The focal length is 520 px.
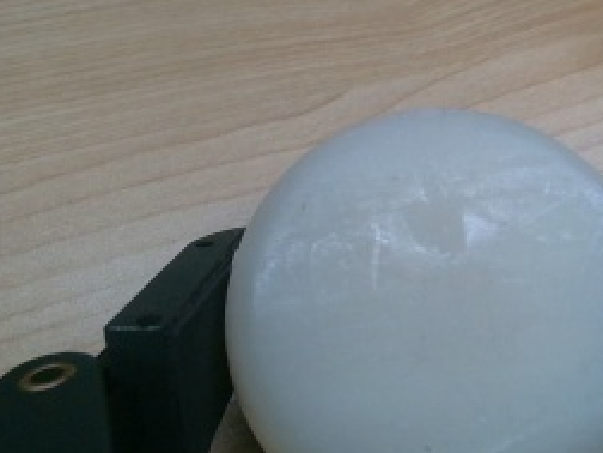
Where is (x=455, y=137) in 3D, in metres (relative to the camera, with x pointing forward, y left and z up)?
(0.071, -0.022, 0.013)

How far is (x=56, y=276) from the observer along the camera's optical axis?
12.3 cm

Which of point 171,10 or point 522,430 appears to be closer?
point 522,430

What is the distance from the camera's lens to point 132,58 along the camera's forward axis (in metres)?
0.15

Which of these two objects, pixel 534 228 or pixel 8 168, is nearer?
pixel 534 228

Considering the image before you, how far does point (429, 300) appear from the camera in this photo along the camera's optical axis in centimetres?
6.4

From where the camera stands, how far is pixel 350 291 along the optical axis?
0.07 meters

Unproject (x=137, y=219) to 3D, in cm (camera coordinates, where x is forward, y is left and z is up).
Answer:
(12.7, 3.7, 0.2)

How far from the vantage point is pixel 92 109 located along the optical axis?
14.2cm

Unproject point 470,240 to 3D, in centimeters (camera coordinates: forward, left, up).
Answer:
(6.5, -2.2, -0.2)

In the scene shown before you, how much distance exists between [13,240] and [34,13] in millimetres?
70

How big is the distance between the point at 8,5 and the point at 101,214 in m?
0.08

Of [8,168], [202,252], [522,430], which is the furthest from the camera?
[8,168]

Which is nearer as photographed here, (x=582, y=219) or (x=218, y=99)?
(x=582, y=219)

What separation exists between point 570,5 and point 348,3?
0.07 meters

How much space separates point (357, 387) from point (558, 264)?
30mm

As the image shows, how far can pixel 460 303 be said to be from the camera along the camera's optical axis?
0.207ft

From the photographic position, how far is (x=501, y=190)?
0.07m

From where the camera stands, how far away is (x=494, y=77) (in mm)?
136

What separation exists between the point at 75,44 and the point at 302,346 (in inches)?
4.86

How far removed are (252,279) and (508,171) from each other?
1.48 inches

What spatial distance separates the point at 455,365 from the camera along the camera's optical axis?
6.1cm

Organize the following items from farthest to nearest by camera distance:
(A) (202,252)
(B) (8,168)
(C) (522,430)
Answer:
1. (B) (8,168)
2. (A) (202,252)
3. (C) (522,430)
